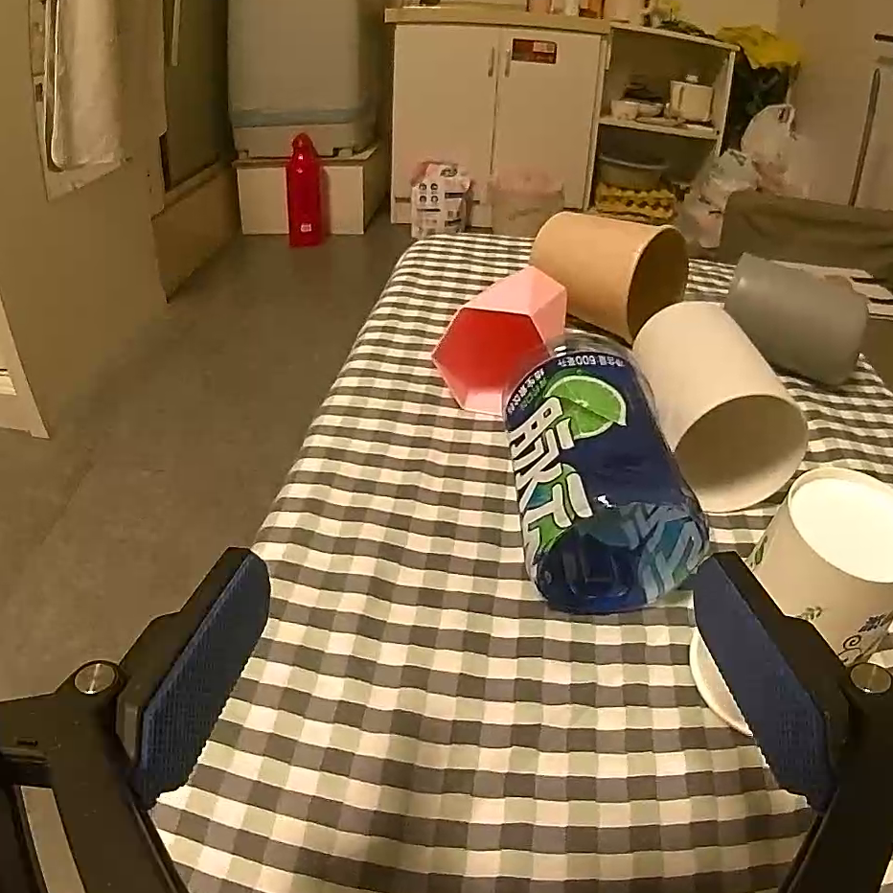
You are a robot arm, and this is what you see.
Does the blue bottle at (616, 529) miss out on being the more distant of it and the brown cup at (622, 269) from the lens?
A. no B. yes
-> B.
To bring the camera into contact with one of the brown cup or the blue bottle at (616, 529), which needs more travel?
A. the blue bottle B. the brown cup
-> B.
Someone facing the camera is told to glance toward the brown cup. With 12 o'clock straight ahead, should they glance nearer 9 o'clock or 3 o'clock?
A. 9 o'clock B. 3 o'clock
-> A.
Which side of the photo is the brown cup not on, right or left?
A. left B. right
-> A.
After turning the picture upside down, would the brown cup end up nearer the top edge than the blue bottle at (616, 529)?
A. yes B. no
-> B.
